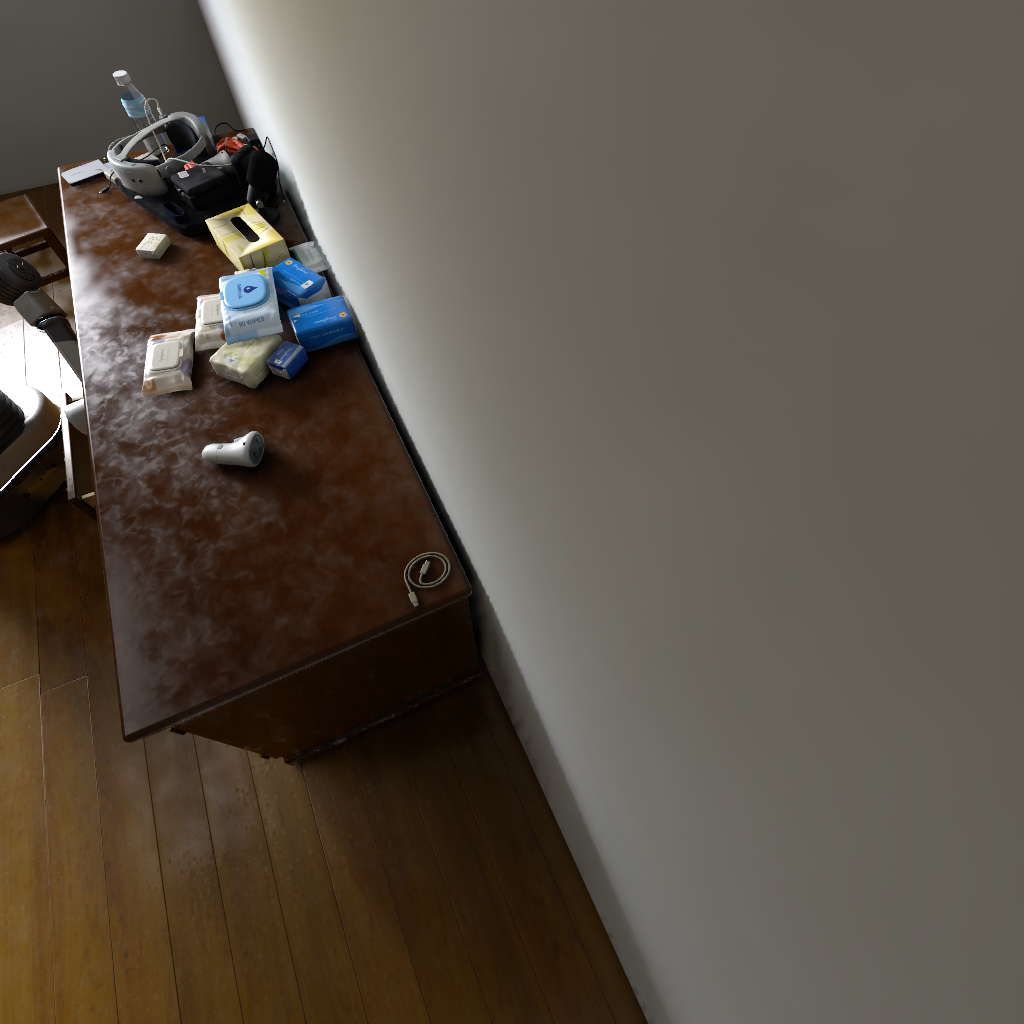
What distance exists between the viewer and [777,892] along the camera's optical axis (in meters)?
0.304

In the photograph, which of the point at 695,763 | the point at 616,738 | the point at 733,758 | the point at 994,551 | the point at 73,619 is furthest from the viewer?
the point at 73,619

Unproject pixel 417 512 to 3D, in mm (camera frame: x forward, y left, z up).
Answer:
(1020, 178, -1)

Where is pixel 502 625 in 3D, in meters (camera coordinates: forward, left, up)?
(0.926, 0.016, -0.194)

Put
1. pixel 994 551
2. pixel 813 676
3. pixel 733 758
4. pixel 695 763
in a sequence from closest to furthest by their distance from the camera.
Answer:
1. pixel 994 551
2. pixel 813 676
3. pixel 733 758
4. pixel 695 763

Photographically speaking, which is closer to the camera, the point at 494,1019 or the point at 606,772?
the point at 606,772

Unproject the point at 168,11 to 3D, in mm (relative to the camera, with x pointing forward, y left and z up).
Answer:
(2443, 1547, 2255)

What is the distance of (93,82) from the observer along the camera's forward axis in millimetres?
2517

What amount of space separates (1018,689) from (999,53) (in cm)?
13.3

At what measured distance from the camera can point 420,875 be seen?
4.266 ft

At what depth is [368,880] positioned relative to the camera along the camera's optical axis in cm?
129.4

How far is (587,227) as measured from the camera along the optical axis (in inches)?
8.98

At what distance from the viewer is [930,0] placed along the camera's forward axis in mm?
98

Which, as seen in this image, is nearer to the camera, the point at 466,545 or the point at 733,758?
the point at 733,758

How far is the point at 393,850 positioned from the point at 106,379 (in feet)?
4.169

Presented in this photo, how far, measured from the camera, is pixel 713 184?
0.520 feet

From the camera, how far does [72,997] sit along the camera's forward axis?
118.1 centimetres

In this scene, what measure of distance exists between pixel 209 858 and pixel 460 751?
642 millimetres

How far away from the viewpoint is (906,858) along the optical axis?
19.2 centimetres

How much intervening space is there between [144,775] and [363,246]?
143.5 cm

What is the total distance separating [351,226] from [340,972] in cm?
151.2

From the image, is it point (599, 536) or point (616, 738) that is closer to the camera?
point (599, 536)

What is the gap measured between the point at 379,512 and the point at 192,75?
2.985m
